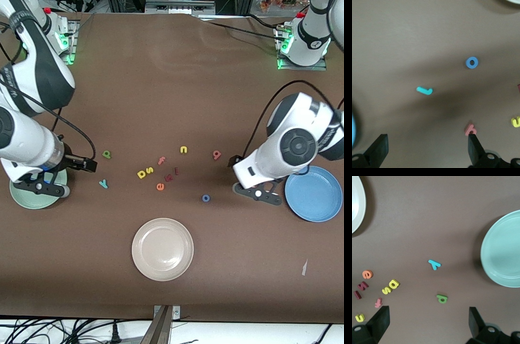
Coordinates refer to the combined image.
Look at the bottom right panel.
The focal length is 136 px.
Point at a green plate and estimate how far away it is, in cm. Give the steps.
Position in the image: (517, 247)
Edges: (515, 211), (515, 287)
Span in pixels = 287 - 211 = 76 px
Actual span: about 19.8 cm
Depth = focal length * actual span / span in pixels = 136 * 19.8 / 76 = 35.4 cm
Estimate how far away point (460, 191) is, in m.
0.323
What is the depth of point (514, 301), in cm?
40.4
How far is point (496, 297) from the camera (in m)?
0.402
